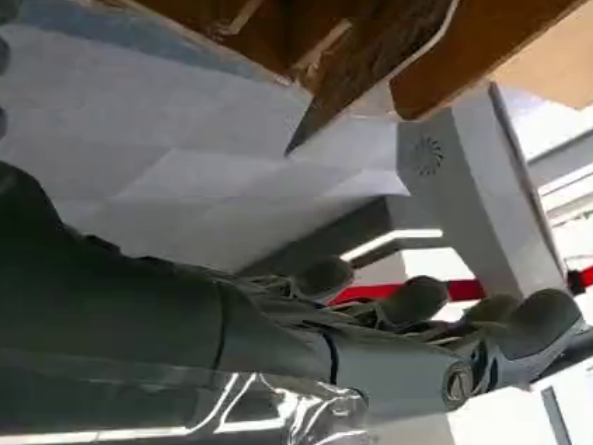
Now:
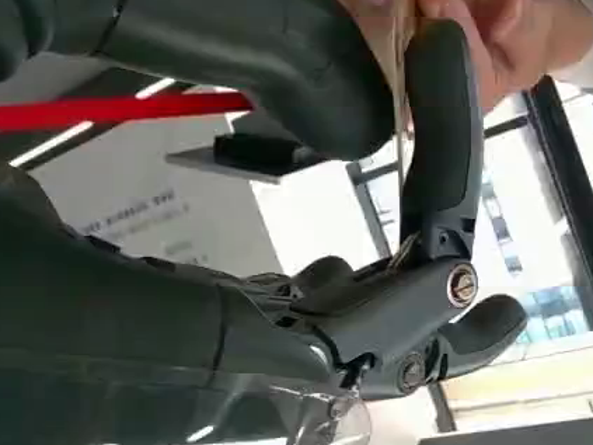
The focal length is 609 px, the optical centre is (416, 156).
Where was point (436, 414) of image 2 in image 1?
out of view
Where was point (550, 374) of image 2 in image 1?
out of view
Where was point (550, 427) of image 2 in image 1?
out of view
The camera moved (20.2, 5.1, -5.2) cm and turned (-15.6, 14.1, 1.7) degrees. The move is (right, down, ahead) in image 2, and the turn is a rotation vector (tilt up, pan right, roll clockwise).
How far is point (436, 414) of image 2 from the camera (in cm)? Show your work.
Match in image 1: out of view, so can't triangulate
Depth by eye ≈ 416.2 cm
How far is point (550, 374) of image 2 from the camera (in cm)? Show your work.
Match in image 1: out of view, so can't triangulate
Depth by eye ≈ 402.2 cm
